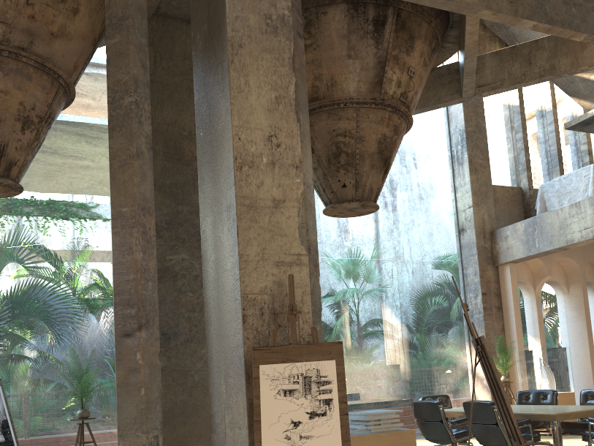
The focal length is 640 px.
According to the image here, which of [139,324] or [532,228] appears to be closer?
[139,324]

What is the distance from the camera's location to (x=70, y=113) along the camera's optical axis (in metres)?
47.6

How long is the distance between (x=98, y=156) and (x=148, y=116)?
41.9m

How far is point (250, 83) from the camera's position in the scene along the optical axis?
5.70 meters

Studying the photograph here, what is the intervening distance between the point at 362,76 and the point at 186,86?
8.17 ft

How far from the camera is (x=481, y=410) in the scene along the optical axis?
23.6 ft

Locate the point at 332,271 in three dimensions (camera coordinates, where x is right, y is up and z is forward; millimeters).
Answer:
(2971, -4032, 53076)

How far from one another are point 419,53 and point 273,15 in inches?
146

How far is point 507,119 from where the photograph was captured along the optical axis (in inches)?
2014

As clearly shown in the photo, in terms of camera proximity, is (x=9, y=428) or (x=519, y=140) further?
(x=519, y=140)

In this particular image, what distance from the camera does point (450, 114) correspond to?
14023mm

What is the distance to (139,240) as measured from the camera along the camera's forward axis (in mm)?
6406

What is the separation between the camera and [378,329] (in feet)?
170

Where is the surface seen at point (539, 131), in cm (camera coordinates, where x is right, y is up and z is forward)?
(1896, 711, 5080)

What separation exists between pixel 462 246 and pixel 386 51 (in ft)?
19.0

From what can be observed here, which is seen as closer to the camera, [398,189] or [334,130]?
[334,130]

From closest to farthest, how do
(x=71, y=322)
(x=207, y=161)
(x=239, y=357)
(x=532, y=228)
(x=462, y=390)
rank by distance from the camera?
(x=239, y=357)
(x=207, y=161)
(x=532, y=228)
(x=71, y=322)
(x=462, y=390)

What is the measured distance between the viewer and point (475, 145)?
44.4 ft

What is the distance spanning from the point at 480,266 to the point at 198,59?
323 inches

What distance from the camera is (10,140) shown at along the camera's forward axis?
729 cm

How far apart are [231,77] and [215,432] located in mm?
3125

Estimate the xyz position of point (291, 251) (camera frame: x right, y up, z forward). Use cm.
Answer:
(-4, -24, 546)

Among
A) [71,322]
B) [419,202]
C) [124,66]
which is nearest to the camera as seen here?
[124,66]
